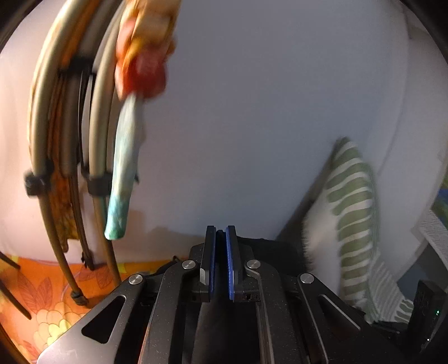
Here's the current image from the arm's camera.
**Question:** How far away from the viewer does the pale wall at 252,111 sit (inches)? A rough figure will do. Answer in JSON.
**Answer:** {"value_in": 10}

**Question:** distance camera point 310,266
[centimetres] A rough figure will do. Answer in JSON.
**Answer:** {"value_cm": 43}

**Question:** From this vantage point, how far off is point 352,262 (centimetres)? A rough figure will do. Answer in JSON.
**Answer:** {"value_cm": 36}

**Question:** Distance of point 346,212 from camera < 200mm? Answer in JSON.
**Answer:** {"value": false}

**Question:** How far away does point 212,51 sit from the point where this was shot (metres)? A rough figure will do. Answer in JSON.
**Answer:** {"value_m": 0.17}

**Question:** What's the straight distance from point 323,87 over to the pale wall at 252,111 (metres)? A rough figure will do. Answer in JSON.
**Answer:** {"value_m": 0.21}

